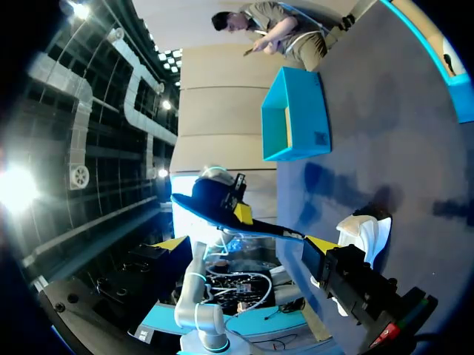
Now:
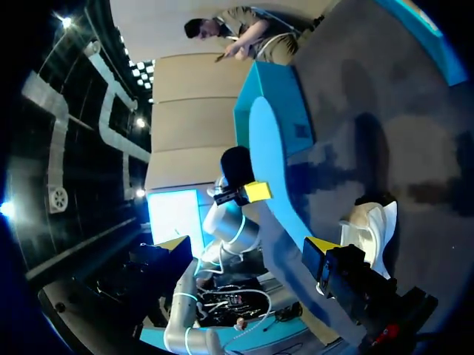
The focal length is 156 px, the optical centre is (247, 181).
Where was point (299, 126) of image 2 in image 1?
[319, 134]
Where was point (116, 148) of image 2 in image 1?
[141, 129]
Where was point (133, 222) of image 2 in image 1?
[153, 201]
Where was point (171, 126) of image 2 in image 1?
[199, 112]
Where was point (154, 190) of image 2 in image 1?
[178, 173]
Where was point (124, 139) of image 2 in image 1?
[149, 120]
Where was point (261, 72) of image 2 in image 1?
[287, 77]
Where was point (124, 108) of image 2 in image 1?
[150, 90]
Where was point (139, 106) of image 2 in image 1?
[166, 89]
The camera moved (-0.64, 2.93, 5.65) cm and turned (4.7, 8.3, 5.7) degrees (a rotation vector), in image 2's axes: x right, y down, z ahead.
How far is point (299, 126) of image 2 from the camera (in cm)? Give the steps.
Same point in image 1: (319, 134)
Lens distortion: too large to triangulate
Estimated depth ≈ 40.4 cm
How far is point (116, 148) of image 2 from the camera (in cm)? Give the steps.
Same point in image 1: (141, 129)
Lens distortion: too large to triangulate
Estimated depth ≈ 350.7 cm
